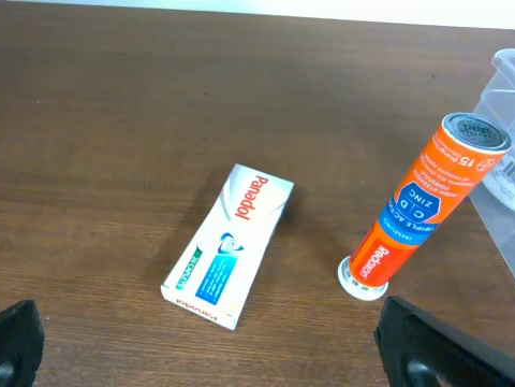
(1) Would the fingertips stop short of being level with the white-and-blue Panadol box at pixel column 230, row 246 if the gripper moved 7.7 in the way it points? Reply YES or NO.
Solution: NO
(2) State which way the orange tube must move sideways for it to be horizontally centred in the photo.
Solution: left
(3) Going from the white-and-blue Panadol box at pixel column 230, row 246 to the orange tube at pixel column 416, row 204, what are the camera-frame left/right, up/down and forward/back distances? Round it.
Solution: right 4 in; up 1 in; back 2 in
